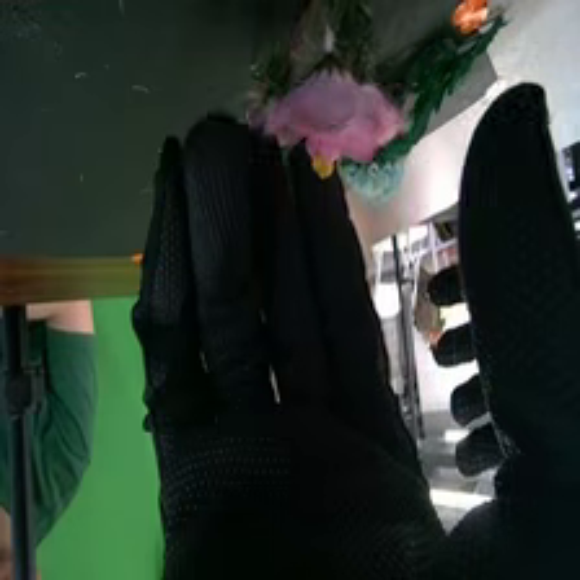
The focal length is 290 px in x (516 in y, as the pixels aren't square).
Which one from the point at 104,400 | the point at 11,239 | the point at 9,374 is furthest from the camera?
the point at 104,400

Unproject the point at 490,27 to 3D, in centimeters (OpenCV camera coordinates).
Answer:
(12.6, -9.4, 18.5)

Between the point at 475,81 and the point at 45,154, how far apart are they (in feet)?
0.935

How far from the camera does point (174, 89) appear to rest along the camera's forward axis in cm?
14.8

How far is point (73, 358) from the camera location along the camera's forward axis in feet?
2.469

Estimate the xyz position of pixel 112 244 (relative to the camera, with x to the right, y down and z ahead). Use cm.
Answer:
(-17.2, -2.3, 27.7)

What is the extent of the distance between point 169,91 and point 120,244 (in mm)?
172

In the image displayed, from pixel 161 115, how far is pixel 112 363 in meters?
1.196

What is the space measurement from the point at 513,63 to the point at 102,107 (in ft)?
0.961

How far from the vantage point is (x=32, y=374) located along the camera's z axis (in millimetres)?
356

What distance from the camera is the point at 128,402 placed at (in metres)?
1.173

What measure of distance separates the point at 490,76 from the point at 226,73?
20.0 cm

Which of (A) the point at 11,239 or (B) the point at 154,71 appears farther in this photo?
(A) the point at 11,239

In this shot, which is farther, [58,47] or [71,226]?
[71,226]

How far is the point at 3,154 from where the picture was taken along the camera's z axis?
0.506 feet

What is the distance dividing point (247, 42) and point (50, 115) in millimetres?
99

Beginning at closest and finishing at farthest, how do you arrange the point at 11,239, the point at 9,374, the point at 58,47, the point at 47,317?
1. the point at 58,47
2. the point at 11,239
3. the point at 9,374
4. the point at 47,317

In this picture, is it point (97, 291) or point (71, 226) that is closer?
point (71, 226)

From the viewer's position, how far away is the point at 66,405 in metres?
0.739

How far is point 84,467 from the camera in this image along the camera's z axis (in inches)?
29.87

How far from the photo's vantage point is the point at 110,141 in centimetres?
16.7

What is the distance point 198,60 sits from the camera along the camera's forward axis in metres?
0.139

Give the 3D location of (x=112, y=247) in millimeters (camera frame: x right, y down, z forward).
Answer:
(-174, -22, 280)
